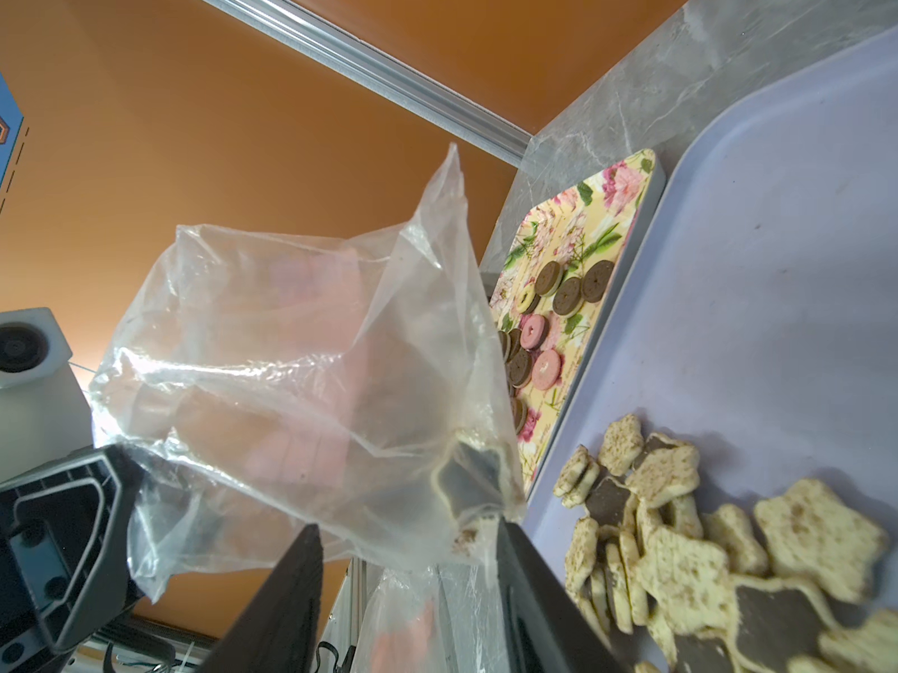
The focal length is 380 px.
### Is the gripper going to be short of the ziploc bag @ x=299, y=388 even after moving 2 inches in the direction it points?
nope

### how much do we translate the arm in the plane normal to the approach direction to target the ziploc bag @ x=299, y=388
Shift 1.3 inches left and 0.9 inches up.

